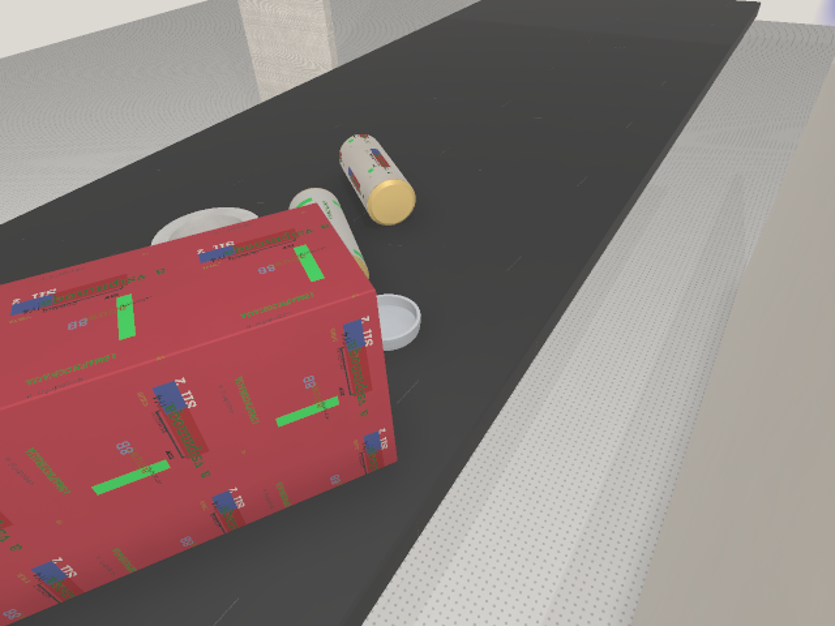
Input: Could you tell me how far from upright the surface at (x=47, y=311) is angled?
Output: ~90°
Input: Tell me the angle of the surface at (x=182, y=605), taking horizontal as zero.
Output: ~0°
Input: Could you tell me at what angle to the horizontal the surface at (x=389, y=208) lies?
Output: ~90°
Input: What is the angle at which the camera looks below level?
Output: ~41°
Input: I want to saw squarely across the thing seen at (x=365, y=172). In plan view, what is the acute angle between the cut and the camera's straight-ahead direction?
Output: ~70°
